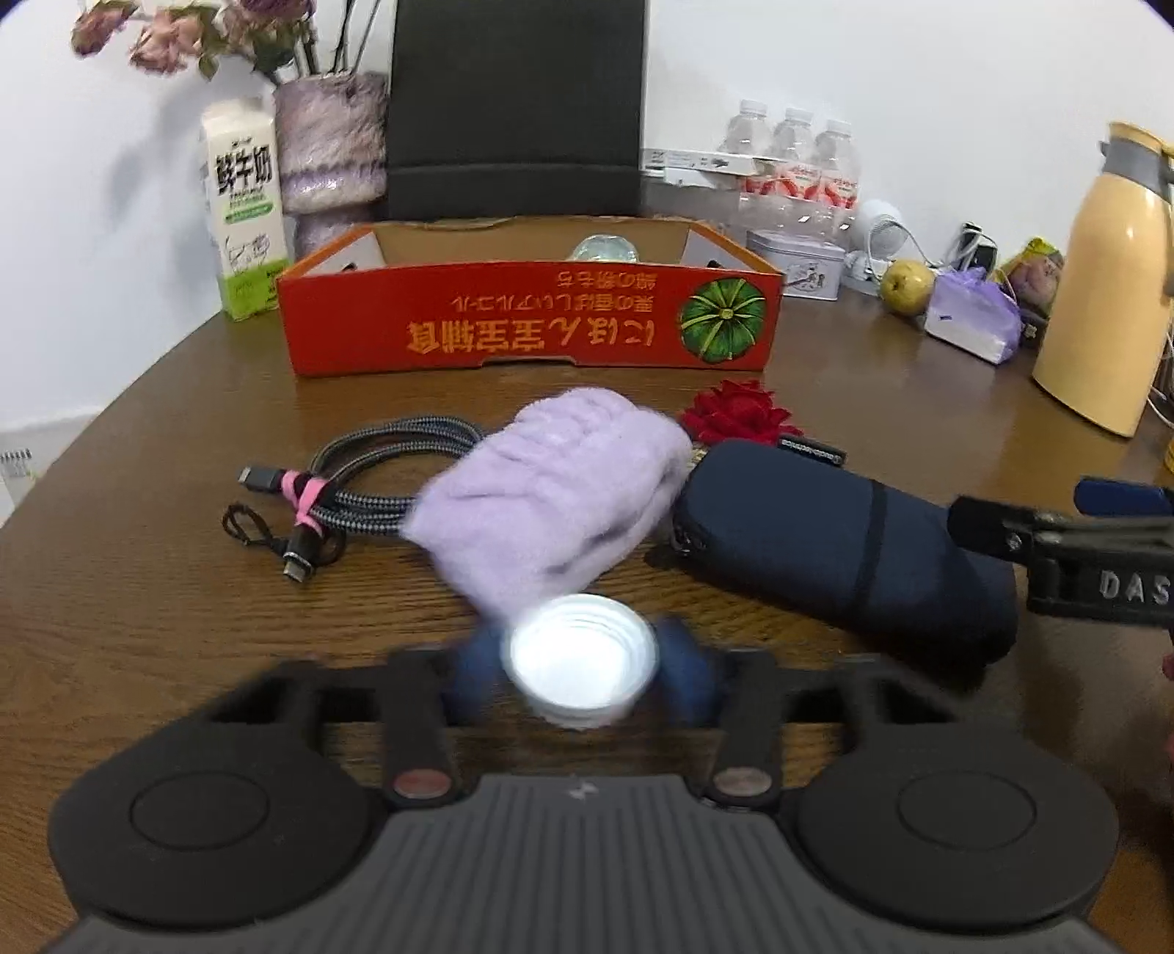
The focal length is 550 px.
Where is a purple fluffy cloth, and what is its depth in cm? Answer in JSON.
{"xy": [556, 494], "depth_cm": 16.6}
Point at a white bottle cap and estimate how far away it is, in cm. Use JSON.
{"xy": [580, 657], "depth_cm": 13.6}
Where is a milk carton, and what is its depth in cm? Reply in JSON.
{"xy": [242, 190], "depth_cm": 39.0}
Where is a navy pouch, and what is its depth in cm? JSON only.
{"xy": [850, 551], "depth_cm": 16.7}
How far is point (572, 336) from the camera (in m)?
0.330
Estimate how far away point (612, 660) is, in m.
0.135
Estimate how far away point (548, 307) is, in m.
0.317
